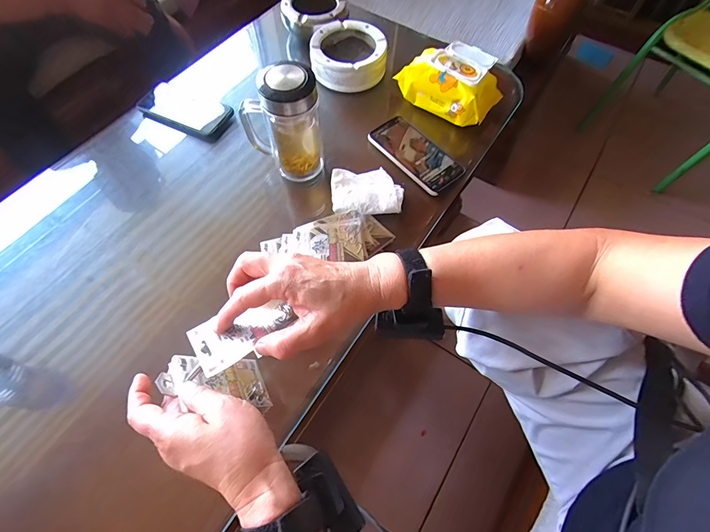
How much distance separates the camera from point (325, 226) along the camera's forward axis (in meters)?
0.506

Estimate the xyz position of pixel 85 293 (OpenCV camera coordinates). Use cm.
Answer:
(-37.3, 3.7, 49.8)

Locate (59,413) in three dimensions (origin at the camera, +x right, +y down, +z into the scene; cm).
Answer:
(-35.9, 18.0, 43.7)

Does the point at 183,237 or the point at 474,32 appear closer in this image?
the point at 183,237

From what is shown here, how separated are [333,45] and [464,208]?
57.0 centimetres

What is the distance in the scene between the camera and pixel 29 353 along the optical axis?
0.459m

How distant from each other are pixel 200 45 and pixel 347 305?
1.218m

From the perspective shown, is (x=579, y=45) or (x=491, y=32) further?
(x=579, y=45)

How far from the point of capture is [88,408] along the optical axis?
0.440 metres

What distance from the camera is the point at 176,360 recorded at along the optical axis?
1.139 ft

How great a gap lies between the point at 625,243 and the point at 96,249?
647 millimetres

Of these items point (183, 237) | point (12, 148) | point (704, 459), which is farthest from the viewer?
point (12, 148)

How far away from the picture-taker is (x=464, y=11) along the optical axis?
0.926 meters

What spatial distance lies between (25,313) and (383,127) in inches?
23.30

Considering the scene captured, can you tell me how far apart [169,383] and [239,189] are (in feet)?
1.095

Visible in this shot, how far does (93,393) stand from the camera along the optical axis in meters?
0.447

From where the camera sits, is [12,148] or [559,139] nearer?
[12,148]

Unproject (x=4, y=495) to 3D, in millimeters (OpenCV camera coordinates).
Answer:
(-385, 252, 395)

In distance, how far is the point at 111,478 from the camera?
0.409m

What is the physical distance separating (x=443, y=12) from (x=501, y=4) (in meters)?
0.144

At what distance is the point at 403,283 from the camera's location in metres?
0.323

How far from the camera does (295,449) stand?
0.695 metres

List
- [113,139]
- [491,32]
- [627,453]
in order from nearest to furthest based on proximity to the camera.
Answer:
[627,453] < [113,139] < [491,32]
